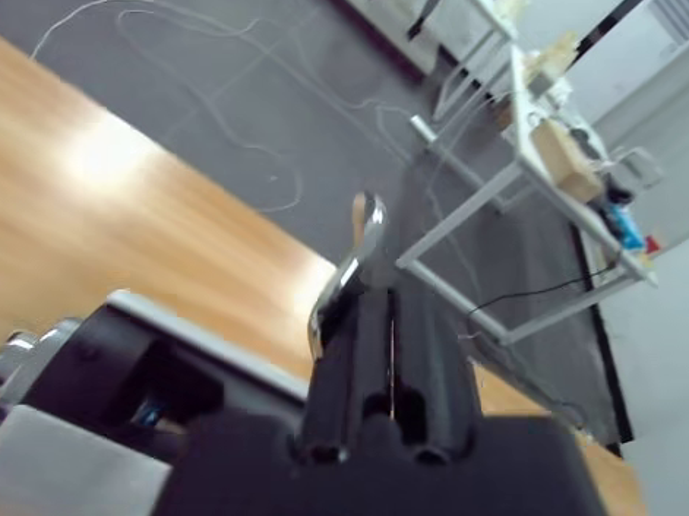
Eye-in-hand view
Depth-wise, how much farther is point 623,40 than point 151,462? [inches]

139.8 inches

